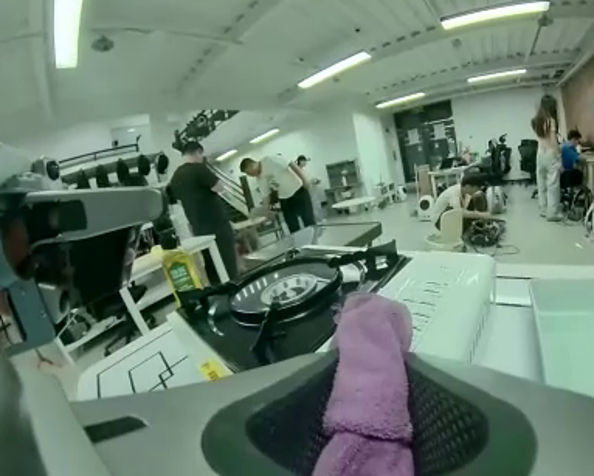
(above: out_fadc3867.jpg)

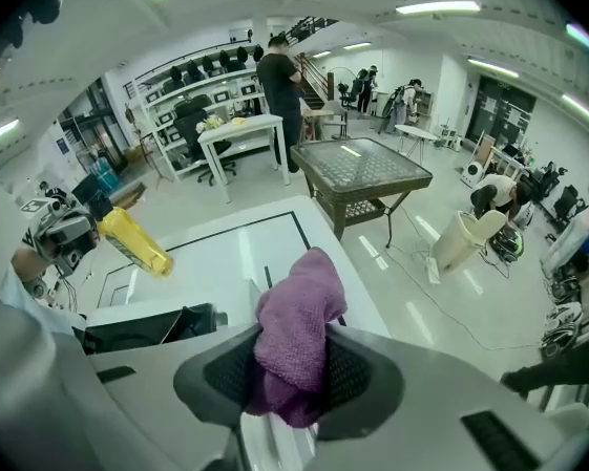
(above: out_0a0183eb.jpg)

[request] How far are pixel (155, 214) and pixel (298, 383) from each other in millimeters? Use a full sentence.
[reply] Measured in 3D, the distance from pixel (155, 214) to pixel (298, 383) is 2777 mm.
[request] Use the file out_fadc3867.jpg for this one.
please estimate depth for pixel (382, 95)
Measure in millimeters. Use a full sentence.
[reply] Looking through the camera, pixel (382, 95) is about 4629 mm away.
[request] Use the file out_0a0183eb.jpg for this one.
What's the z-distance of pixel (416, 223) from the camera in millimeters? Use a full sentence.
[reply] From the lens, pixel (416, 223) is about 1324 mm away.
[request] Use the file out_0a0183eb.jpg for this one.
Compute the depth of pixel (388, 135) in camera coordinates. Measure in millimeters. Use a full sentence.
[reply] From where the picture was taken, pixel (388, 135) is about 3324 mm away.
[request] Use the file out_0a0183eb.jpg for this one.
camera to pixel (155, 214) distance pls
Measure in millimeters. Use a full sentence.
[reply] Seen from the camera, pixel (155, 214) lies at a depth of 1892 mm.
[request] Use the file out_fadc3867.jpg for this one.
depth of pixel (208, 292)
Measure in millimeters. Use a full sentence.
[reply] Pixel (208, 292) sits 293 mm from the camera.
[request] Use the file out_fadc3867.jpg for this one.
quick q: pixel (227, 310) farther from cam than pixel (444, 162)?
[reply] no
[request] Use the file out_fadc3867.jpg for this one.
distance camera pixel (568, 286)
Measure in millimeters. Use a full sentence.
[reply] Along the camera's viewing axis, pixel (568, 286) is 146 mm out.
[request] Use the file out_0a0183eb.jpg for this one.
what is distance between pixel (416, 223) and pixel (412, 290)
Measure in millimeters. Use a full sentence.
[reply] The straight-line distance between pixel (416, 223) and pixel (412, 290) is 731 mm.
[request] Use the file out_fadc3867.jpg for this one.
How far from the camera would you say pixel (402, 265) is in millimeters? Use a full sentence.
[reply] The depth at pixel (402, 265) is 247 mm.
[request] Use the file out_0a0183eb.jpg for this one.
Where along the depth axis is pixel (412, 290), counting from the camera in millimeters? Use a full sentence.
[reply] Judging by eye, pixel (412, 290) is 918 mm from the camera.
